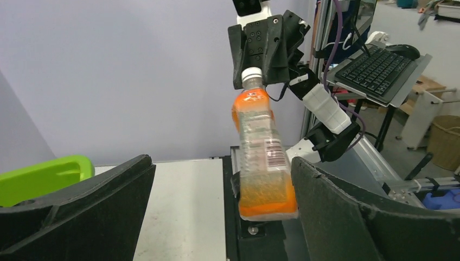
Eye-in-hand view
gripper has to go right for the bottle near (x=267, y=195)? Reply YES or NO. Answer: YES
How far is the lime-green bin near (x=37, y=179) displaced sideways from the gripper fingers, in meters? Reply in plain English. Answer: The left-right offset of the lime-green bin with respect to the end effector is 0.328 m to the left.
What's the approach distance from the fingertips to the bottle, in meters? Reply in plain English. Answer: Counting only the direction the gripper points, the bottle is ahead of the jaw tips by 0.020 m.
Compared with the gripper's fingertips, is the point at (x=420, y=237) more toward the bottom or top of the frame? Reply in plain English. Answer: The point at (x=420, y=237) is closer to the bottom edge than the gripper's fingertips.
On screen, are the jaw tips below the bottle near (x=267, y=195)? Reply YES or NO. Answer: NO.
